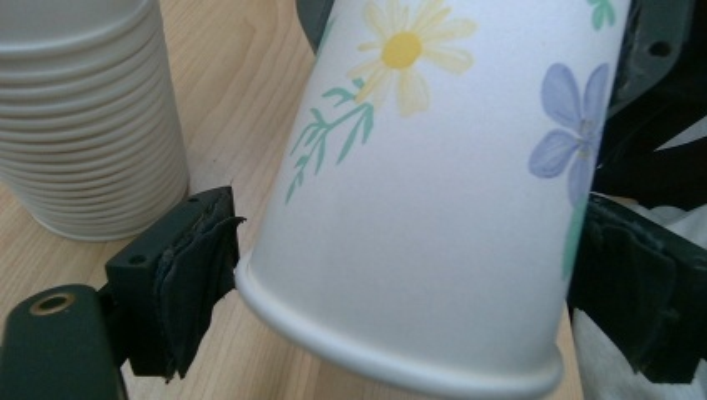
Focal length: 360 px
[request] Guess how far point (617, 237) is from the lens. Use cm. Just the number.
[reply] 7.7
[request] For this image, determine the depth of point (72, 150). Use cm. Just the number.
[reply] 12.1
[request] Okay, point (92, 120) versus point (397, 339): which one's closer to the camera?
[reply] point (397, 339)
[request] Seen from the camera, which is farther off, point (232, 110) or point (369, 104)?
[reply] point (232, 110)
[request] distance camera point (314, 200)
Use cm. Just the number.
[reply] 6.4
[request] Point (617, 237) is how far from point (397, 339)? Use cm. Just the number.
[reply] 5.5
